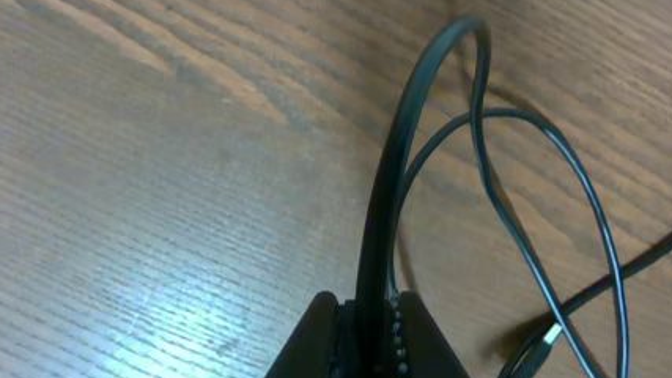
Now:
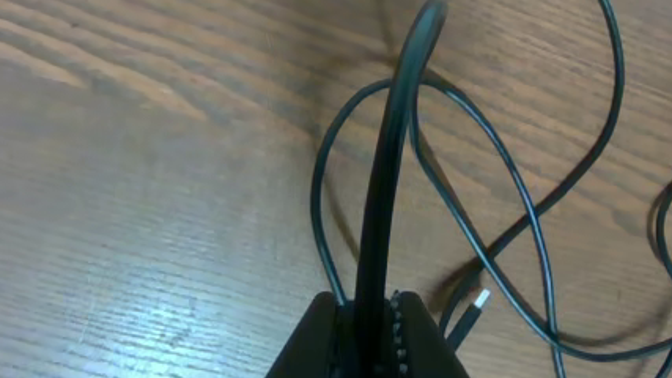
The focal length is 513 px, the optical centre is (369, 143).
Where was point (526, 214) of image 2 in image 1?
[610, 274]
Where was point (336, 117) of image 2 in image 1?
[426, 143]
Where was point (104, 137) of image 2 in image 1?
[182, 128]
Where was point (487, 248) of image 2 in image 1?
[561, 302]
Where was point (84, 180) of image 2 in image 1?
[155, 169]
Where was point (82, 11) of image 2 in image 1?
out of view
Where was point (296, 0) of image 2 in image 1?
[397, 11]
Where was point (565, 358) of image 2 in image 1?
out of view
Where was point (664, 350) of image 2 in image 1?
out of view
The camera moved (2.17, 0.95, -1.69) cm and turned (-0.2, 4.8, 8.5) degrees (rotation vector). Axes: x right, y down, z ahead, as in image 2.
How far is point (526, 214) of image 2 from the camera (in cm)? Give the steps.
In image 1: (610, 274)
Lens distortion: small
Corrected for the turn = (610, 274) rotated by (0.2, -4.8, -8.5) degrees = (575, 235)
Shift in x = 575 - 526 = 49 px
Pixels from centre = 575 - 369 = 206 px
Depth = (focal length · move right - pixels from centre · move ahead) / shift = (513 · 2.17 - 206 · (-1.69)) / 49 = (1113.21 - (-348.14)) / 49 = 1461.35 / 49 = 29.8 cm
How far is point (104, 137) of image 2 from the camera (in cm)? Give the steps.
In image 1: (182, 128)
Lens distortion: small
Corrected for the turn = (182, 128) rotated by (0.2, -4.8, -8.5) degrees = (131, 158)
Shift in x = 131 - 104 = 27 px
Pixels from centre = 131 - 369 = -238 px
Depth = (focal length · move right - pixels from centre · move ahead) / shift = (513 · 2.17 - (-238) · (-1.69)) / 27 = (1113.21 - 402.22) / 27 = 710.99 / 27 = 26.3 cm
